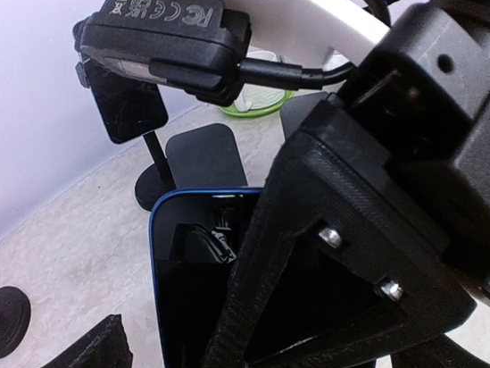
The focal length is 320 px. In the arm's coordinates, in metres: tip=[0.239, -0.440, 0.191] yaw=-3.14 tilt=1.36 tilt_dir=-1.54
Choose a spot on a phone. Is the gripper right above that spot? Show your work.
Phone: at (197, 225)
Going straight down, the gripper lands at: (259, 333)
Error right in the image ≈ -0.015 m
Error up in the image ≈ 0.024 m
Image right, in the arm's axes = (cos(yaw), sin(yaw)) = (cos(-3.14), sin(-3.14)) = (-1.000, -0.002)
Image up, in the arm's axes = (-sin(yaw), cos(yaw)) = (0.002, -1.000)
Move = error right × image right + error up × image up = -0.015 × (-1.000, -0.002) + 0.024 × (0.002, -1.000) = (0.015, -0.024) m
New position = tip + move = (0.239, -0.440) + (0.015, -0.024) = (0.254, -0.464) m
Distance to move = √(0.015² + (-0.024)²) = 0.028 m
Lined up (within 0.02 m)? 0.028 ≥ 0.02, so no
